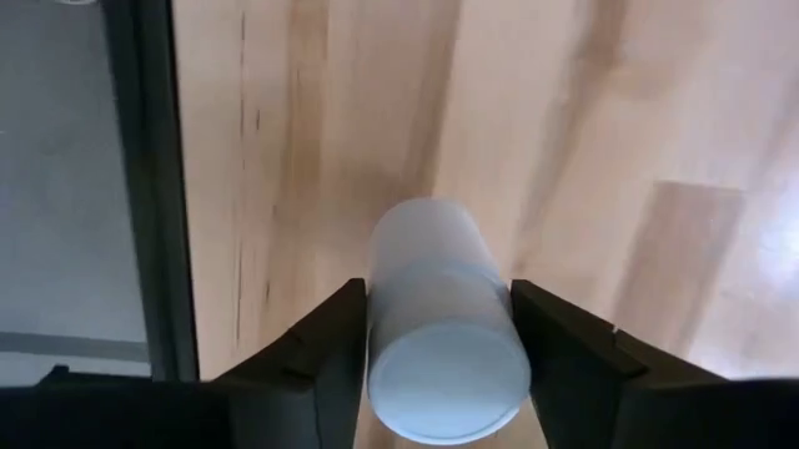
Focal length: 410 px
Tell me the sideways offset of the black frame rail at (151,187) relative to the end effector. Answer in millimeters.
108 left
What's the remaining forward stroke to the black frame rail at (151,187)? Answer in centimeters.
5.3
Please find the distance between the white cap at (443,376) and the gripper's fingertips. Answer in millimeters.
33
